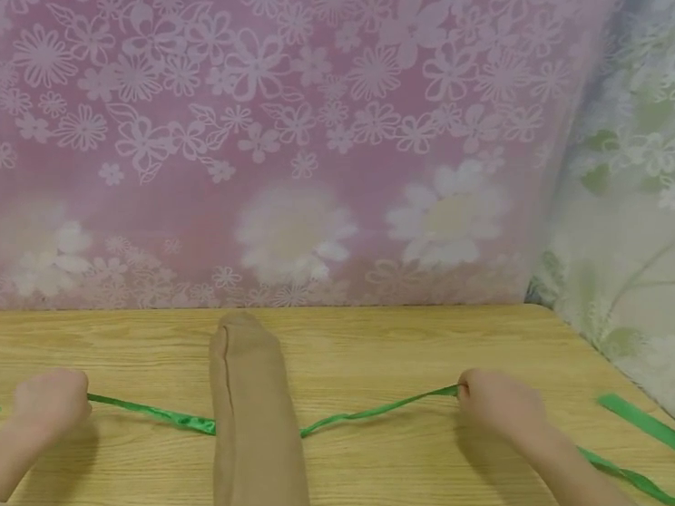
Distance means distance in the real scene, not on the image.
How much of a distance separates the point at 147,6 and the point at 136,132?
0.505ft

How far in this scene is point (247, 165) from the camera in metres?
0.570

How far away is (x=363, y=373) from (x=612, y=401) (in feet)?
0.988

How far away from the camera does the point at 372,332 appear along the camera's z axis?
2.287ft

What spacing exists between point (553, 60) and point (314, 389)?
527 mm

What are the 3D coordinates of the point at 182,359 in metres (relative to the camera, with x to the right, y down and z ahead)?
(-0.214, 0.166, 0.577)

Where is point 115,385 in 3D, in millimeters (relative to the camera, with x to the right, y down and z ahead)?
(-288, 195, 521)

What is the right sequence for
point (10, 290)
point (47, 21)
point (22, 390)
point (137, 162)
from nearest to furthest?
point (22, 390), point (47, 21), point (137, 162), point (10, 290)

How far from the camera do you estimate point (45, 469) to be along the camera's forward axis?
0.402 m

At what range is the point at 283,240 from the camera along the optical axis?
2.154ft

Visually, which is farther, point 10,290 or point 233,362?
point 10,290

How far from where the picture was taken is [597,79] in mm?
690

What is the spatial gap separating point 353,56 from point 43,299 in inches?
23.42

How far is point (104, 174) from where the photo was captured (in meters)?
0.540

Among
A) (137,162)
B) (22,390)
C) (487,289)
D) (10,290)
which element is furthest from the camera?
(487,289)

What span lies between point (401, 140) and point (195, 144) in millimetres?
272

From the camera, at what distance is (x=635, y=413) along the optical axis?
613 millimetres

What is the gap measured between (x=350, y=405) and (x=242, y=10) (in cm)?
53.2

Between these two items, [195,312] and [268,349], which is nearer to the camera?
[268,349]

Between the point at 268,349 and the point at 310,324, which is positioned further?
the point at 310,324

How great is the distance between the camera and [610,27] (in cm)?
65.0

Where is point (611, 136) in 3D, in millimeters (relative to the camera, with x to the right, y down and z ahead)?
(371, -180, 720)

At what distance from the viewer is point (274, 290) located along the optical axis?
27.49 inches
